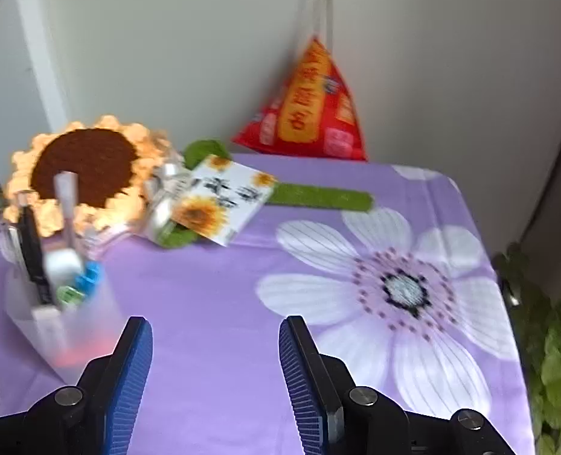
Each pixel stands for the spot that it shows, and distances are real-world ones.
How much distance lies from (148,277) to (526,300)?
0.608 m

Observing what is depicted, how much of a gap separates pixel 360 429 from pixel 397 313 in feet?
0.844

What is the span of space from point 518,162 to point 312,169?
533mm

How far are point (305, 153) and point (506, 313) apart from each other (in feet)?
1.137

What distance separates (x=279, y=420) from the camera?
23.6 cm

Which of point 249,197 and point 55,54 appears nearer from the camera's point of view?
point 249,197

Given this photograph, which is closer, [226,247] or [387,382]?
[387,382]

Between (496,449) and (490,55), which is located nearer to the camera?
(496,449)

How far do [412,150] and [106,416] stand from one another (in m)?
0.724

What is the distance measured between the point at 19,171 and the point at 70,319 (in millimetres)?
289

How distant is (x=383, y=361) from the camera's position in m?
0.276

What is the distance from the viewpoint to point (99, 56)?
600mm

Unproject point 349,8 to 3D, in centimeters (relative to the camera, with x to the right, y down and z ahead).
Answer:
(12.8, -35.8, 53.5)

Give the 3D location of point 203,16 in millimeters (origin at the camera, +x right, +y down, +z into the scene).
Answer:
(-119, -362, 554)

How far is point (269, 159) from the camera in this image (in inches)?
19.14

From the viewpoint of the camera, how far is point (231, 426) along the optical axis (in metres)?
0.230

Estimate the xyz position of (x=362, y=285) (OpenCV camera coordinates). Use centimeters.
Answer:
(7.6, 5.3, 33.4)

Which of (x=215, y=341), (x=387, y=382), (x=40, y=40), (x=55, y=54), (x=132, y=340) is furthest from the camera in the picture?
(x=55, y=54)

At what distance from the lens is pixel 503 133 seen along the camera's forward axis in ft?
2.124

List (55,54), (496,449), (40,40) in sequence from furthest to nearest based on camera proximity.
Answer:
1. (55,54)
2. (40,40)
3. (496,449)

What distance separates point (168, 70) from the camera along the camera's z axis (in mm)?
621

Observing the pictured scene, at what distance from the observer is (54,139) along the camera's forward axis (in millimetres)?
379

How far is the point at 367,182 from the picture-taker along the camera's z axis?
45.5 centimetres
